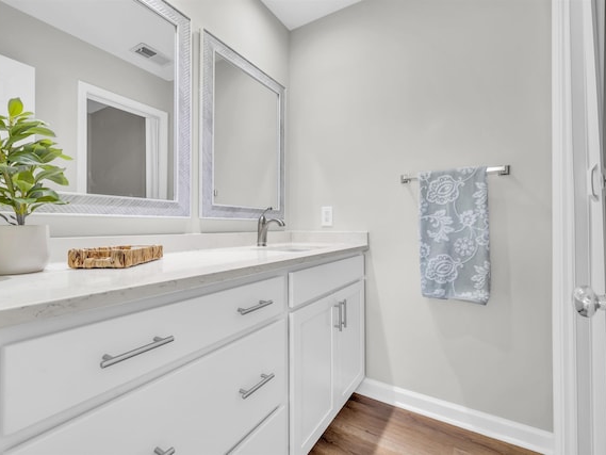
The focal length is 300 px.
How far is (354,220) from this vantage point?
6.16ft

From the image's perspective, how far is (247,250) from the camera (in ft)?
4.84

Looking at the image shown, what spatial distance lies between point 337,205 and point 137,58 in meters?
1.27

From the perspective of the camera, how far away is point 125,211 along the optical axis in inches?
47.2

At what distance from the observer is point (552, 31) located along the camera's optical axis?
1322 mm

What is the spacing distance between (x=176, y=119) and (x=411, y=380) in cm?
182

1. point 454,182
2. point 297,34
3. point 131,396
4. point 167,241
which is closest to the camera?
point 131,396

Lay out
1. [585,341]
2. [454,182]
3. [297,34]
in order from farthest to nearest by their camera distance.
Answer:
1. [297,34]
2. [454,182]
3. [585,341]

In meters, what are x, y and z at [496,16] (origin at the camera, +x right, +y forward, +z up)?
(0.93, 1.51, 1.02)

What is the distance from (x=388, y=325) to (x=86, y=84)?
1.81 m

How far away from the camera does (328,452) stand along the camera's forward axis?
1356mm

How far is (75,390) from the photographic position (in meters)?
0.52

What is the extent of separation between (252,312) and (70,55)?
1.09m

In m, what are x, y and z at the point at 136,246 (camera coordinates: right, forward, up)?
(-0.63, 1.13, -0.07)

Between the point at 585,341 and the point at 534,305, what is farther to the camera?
the point at 534,305

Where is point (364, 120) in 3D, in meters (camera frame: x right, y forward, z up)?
(0.37, 1.86, 0.64)

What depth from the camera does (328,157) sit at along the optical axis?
198 cm

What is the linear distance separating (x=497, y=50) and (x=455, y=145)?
47cm

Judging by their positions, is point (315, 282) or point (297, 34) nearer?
point (315, 282)

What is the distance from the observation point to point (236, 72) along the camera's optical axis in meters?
1.74

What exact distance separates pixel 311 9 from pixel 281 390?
2165 mm

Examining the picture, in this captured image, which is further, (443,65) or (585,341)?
(443,65)

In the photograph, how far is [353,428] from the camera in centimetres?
152
